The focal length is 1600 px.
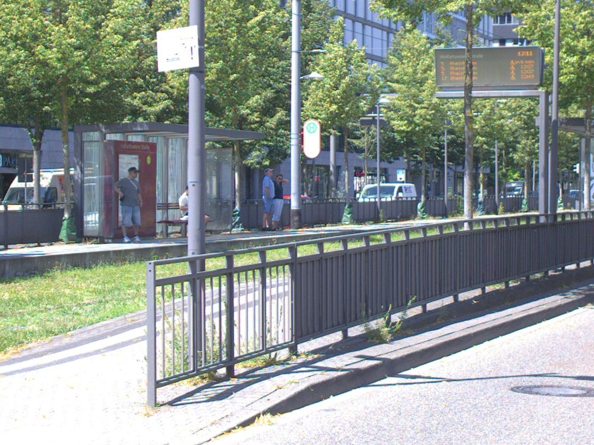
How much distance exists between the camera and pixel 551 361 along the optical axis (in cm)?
1573

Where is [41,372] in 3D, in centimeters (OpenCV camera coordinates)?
(-223, 130, 1394)

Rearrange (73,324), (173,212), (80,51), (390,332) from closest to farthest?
(390,332), (73,324), (80,51), (173,212)

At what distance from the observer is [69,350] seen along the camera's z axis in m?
15.5

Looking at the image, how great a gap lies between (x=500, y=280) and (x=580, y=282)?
4.86 m

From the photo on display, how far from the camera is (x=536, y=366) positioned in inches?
601

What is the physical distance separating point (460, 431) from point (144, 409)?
2.25 metres

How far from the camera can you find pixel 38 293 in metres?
24.7

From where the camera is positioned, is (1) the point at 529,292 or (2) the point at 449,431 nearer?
(2) the point at 449,431

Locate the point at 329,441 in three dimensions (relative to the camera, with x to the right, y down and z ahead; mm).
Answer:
(206, 1398, 10256)

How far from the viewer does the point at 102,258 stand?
30375mm

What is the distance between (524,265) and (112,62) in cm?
1609

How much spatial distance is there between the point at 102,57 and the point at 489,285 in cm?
1723

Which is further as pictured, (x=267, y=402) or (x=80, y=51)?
(x=80, y=51)

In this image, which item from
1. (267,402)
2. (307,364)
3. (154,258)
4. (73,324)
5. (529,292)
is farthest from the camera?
(154,258)

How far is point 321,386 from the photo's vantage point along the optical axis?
12211 mm

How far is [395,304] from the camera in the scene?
1562cm

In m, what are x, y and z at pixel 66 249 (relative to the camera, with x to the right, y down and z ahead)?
(-5.04, 0.58, 34.91)

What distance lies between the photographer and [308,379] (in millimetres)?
12536

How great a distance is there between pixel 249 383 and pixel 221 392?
32 centimetres

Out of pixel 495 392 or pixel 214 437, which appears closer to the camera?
pixel 214 437

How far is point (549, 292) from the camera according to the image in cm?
2175

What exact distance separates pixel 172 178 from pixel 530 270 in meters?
18.0
